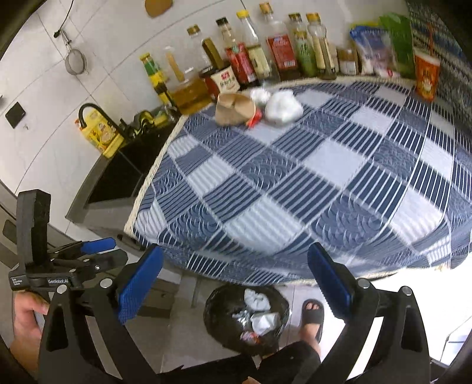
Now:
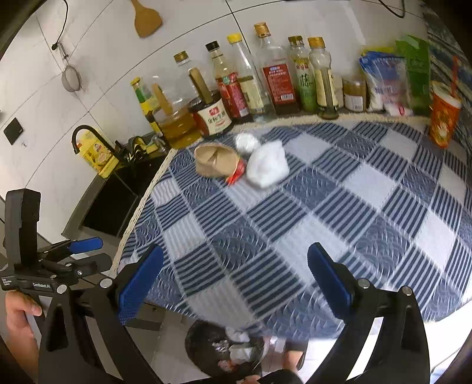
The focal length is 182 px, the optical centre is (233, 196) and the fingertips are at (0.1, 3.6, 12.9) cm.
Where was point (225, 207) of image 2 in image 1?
[249, 144]
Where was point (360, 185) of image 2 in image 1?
[364, 120]
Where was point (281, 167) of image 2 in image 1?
[296, 105]
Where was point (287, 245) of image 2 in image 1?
[315, 161]
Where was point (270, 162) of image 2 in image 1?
[287, 101]
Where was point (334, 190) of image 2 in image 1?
[343, 123]
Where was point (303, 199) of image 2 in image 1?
[319, 129]
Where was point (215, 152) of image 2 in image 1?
[233, 102]
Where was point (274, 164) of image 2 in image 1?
[290, 102]
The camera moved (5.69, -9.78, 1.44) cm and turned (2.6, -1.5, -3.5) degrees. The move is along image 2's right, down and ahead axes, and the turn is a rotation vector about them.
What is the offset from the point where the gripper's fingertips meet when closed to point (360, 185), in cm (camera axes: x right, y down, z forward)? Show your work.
In image 1: (364, 120)
Lens distortion: too large to triangulate
Depth by eye ≈ 23.6 cm
Right of the camera ≈ 20.0 cm
Down from the camera ≈ -1.7 cm
Offset = (right, down, depth) − fingertips = (20.0, -1.7, 23.6) − (0.1, 3.6, 12.9) = (19.9, -5.3, 10.7) cm
Is that point where the fingertips would close? no
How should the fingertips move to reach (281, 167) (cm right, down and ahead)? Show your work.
In image 1: (296, 105)
Lens distortion: too large to triangulate
Depth by eye ≈ 27.2 cm
Right of the camera ≈ 7.3 cm
Down from the camera ≈ -4.5 cm
Offset = (right, down, depth) − fingertips = (7.3, -4.5, 27.2) − (0.1, 3.6, 12.9) = (7.2, -8.1, 14.3) cm
Is that point where the fingertips would close? no
